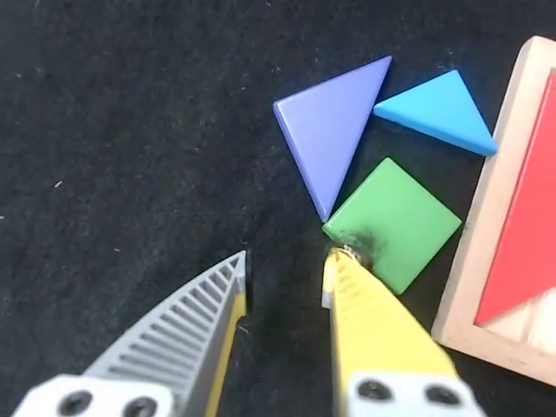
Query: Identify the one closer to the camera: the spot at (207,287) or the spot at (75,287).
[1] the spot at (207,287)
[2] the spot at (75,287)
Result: 1
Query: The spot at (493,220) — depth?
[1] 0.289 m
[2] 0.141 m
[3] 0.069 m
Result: 2
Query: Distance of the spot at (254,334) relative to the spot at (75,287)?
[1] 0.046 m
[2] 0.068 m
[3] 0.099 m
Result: 2
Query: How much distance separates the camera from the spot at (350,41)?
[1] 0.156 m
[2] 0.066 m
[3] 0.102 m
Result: 1
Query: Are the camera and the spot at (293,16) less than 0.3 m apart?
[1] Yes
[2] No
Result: 1
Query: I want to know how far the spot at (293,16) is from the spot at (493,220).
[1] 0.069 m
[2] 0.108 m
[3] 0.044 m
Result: 2
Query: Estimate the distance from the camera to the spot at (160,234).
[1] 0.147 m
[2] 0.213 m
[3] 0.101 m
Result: 1
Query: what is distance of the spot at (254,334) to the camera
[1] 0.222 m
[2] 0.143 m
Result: 2
